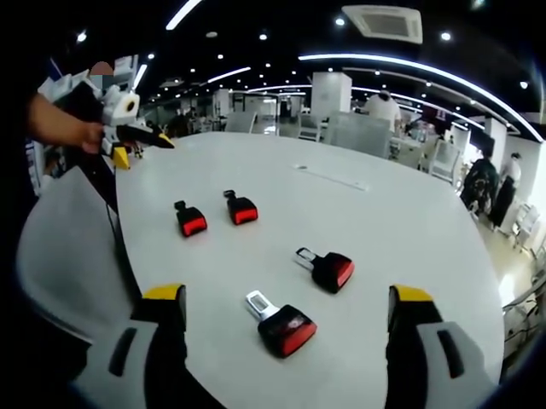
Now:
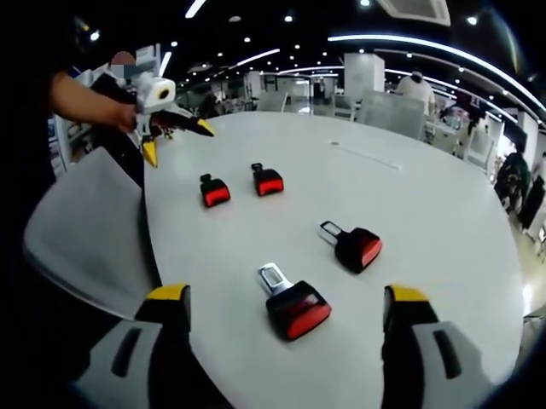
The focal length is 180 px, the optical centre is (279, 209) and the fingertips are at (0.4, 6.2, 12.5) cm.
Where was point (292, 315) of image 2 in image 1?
[284, 334]
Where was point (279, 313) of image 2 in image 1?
[271, 334]
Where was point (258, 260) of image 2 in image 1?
[243, 288]
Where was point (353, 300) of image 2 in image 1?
[334, 318]
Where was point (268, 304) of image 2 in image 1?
[259, 328]
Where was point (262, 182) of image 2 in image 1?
[237, 211]
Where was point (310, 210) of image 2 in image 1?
[283, 236]
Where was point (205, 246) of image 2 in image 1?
[188, 276]
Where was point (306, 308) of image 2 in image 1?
[295, 327]
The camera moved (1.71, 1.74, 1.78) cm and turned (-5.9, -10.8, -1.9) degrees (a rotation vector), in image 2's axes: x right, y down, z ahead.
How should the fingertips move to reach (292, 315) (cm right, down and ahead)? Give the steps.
Match in image 1: (284, 334)
Lens distortion: too large to triangulate
Depth by eye ≈ 13.1 cm
Right of the camera ≈ 1.1 cm
Down from the camera ≈ 8.9 cm
Offset = (right, down, depth) - fingertips = (1.1, 8.9, 13.1) - (0.4, 6.2, 12.5) = (0.7, 2.7, 0.6) cm
Between the fingers? no
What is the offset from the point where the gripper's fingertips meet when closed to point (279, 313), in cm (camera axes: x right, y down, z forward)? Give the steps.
Match in image 1: (271, 334)
Lens distortion: too large to triangulate
Depth by eye ≈ 13.6 cm
Right of the camera ≈ 0.0 cm
Down from the camera ≈ 8.9 cm
Offset = (right, down, depth) - fingertips = (0.0, 8.9, 13.6) - (0.4, 6.2, 12.5) = (-0.4, 2.7, 1.1) cm
Between the fingers? no
